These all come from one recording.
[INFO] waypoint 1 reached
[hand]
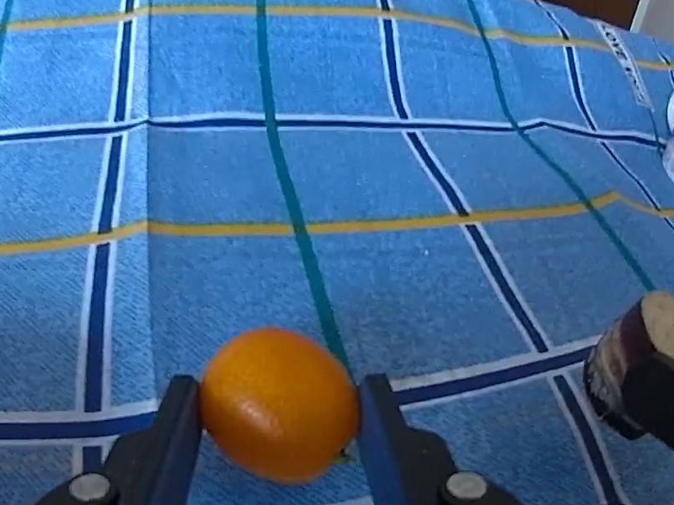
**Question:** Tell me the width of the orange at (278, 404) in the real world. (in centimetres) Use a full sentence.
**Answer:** From the image, the width of the orange at (278, 404) is estimated at 3.7 cm.

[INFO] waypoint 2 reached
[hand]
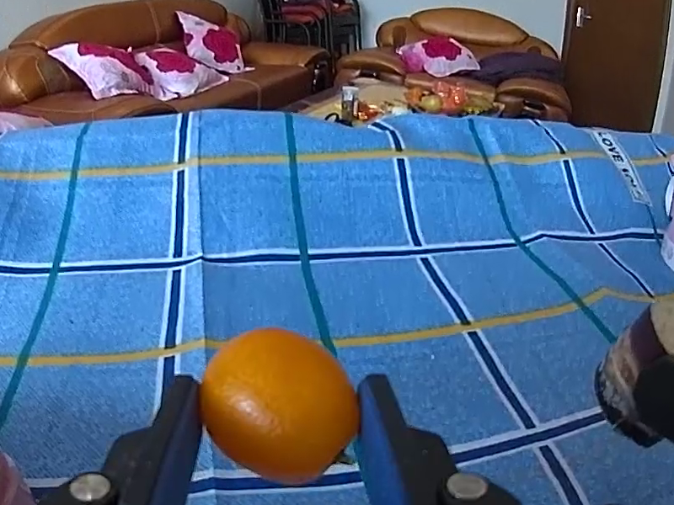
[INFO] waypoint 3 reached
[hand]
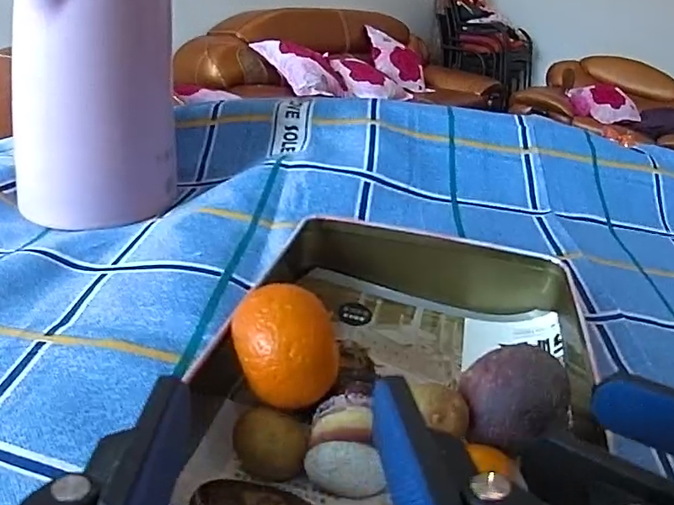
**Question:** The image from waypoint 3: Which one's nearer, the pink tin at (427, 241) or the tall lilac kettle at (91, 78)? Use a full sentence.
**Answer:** Looking at the pink tin at (427, 241) and the tall lilac kettle at (91, 78), what sits nearer the lens is the pink tin.

